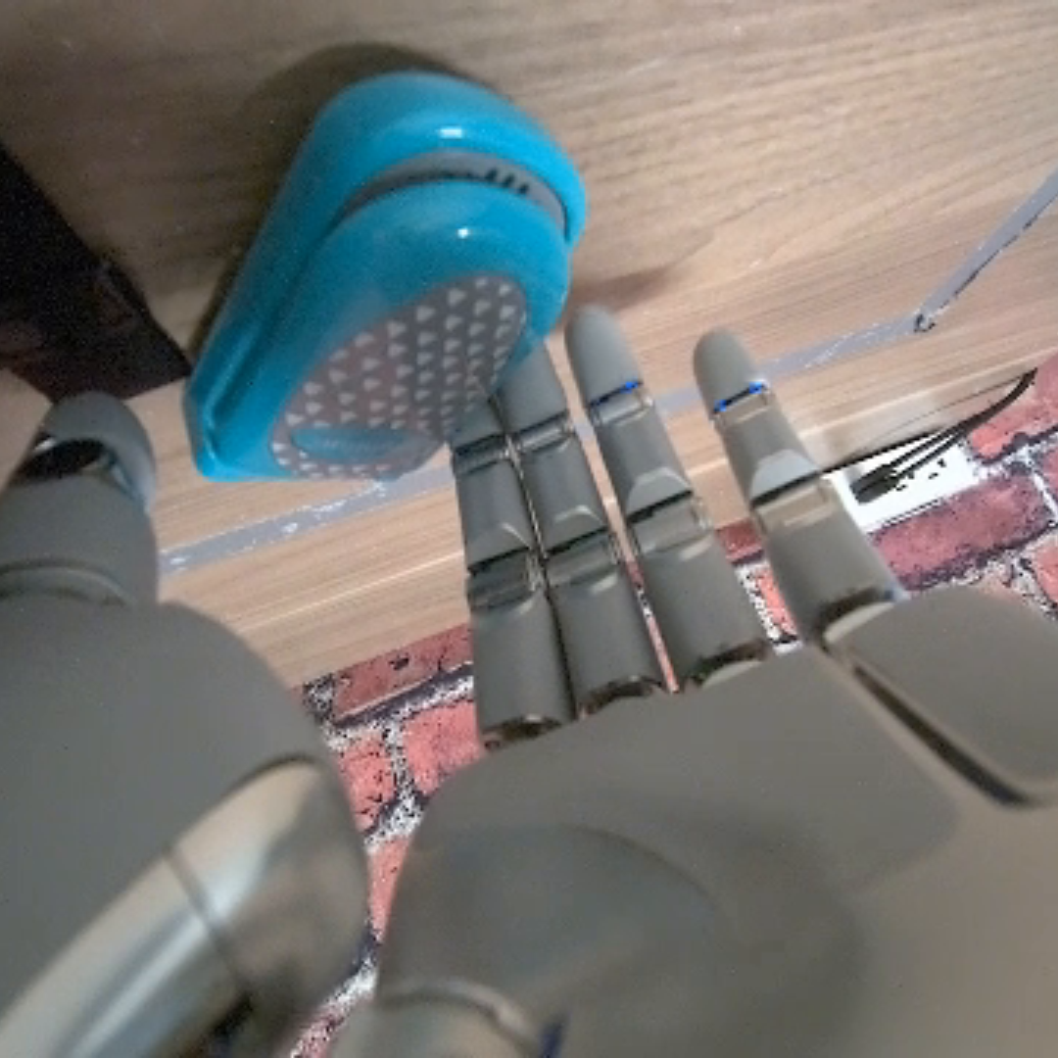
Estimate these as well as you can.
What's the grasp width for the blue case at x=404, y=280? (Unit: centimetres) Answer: roughly 5 cm
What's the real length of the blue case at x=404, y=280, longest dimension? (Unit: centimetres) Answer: roughly 7 cm
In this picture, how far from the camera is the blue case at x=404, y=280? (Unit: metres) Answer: roughly 0.10 m
